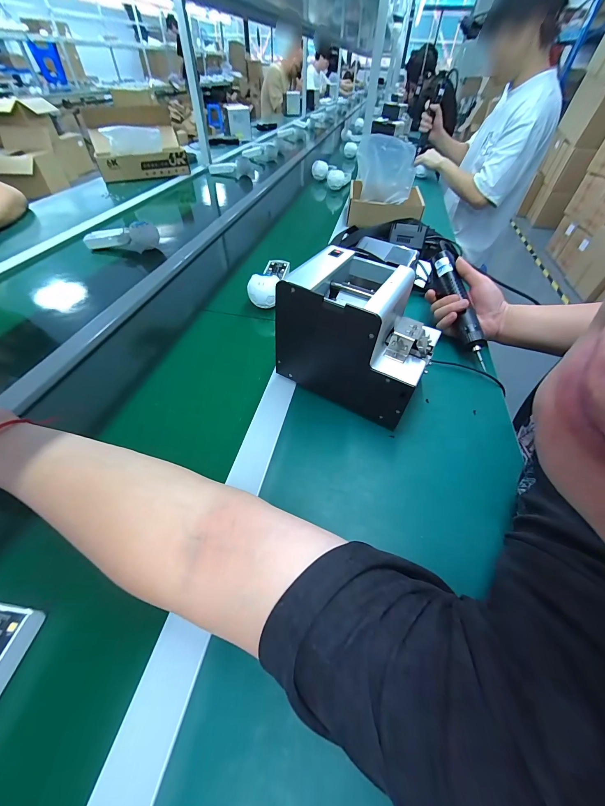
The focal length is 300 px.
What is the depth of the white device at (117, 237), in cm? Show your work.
Endpoints: (83, 237), (159, 241)
Real size ~ 18.3 cm
Size in the image = sqrt((159 - 83)**2 + (241 - 237)**2) = 76 px
Depth = focal length * real size / size in the image = 300 * 18.3 / 76 = 72.2 cm
